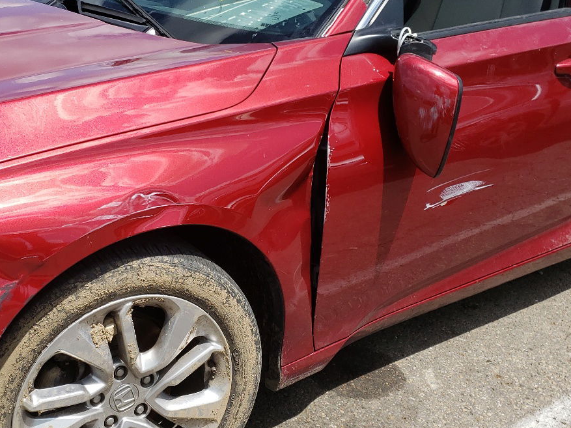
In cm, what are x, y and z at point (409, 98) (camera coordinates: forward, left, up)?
(233, -33, 31)

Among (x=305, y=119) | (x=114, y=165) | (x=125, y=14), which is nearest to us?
(x=114, y=165)

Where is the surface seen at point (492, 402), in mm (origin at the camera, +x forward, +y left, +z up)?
(2956, -685, -626)

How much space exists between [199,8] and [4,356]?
1257mm

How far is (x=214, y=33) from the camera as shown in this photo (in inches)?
96.2

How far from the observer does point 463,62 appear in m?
2.59

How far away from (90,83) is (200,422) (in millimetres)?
902

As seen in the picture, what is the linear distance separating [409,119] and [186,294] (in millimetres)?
776

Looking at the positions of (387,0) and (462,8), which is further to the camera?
(462,8)

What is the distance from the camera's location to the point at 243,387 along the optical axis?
228 cm

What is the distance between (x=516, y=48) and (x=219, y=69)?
3.49 ft

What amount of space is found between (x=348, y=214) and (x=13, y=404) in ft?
3.28

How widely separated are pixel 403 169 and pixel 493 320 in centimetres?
129

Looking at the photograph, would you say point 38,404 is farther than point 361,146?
No

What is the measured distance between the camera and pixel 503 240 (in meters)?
2.99

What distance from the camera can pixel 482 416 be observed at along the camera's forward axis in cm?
287

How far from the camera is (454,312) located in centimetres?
357

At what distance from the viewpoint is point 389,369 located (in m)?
3.10

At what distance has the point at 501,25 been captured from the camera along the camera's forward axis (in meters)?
2.78

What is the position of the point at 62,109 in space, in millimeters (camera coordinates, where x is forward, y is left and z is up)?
(1887, 488, 228)

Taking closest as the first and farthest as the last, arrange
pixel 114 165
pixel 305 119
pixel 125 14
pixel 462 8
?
pixel 114 165 → pixel 305 119 → pixel 125 14 → pixel 462 8

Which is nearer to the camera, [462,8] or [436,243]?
[436,243]

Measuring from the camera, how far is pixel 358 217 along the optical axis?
2.39 m
